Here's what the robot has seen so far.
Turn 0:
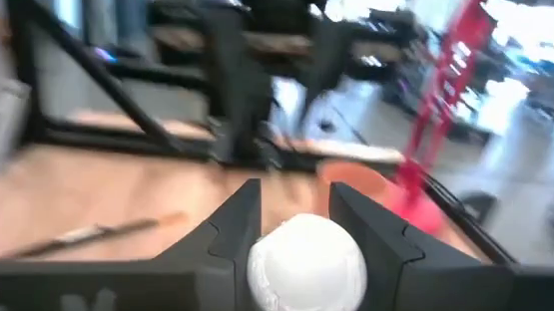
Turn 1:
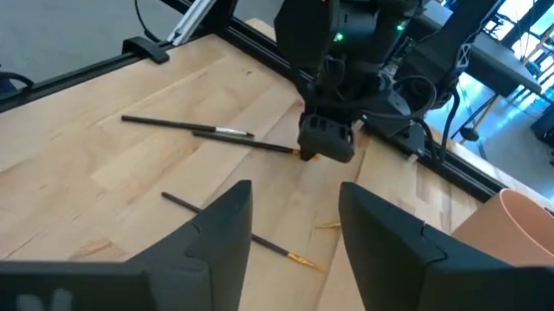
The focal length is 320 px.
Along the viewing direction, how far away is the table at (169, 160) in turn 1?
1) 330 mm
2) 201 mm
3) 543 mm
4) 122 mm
1
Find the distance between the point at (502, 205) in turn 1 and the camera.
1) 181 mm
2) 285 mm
2
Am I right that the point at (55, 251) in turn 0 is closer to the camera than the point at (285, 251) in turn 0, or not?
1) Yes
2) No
2
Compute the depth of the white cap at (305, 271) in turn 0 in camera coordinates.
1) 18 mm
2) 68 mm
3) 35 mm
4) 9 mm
2
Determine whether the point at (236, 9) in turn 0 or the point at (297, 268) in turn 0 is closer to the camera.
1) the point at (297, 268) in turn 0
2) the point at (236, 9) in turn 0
1
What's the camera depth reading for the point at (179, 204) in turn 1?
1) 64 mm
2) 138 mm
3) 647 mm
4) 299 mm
4
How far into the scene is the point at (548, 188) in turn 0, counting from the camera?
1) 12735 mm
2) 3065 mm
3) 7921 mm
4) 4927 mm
2
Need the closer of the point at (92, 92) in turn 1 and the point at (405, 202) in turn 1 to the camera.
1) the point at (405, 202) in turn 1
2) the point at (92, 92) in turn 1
2
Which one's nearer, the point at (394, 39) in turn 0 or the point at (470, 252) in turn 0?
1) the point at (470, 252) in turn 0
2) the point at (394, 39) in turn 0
2
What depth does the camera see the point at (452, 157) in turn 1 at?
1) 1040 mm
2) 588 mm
2
